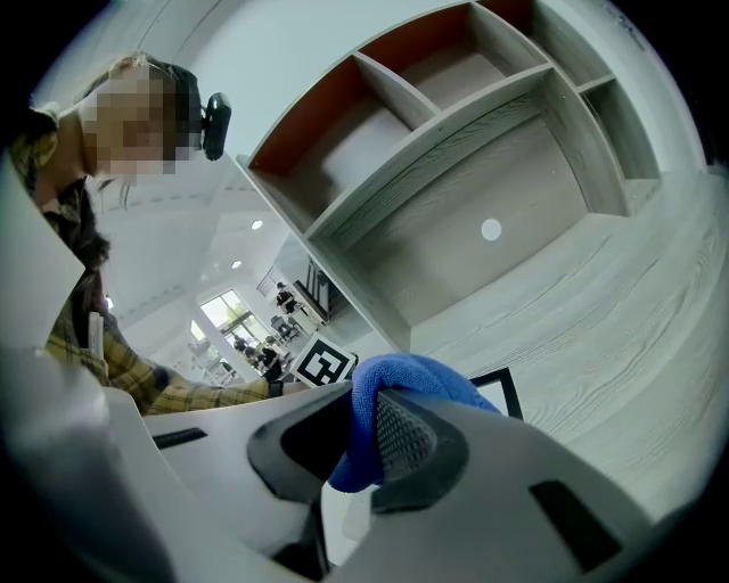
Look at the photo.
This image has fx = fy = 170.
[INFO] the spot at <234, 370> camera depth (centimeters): 279.1
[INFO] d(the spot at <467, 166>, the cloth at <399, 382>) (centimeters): 42.7
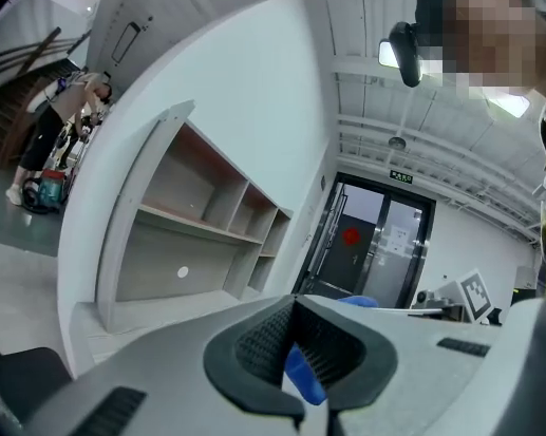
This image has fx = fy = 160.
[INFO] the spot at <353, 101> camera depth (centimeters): 153.6
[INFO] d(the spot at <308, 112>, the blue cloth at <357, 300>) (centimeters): 132.1
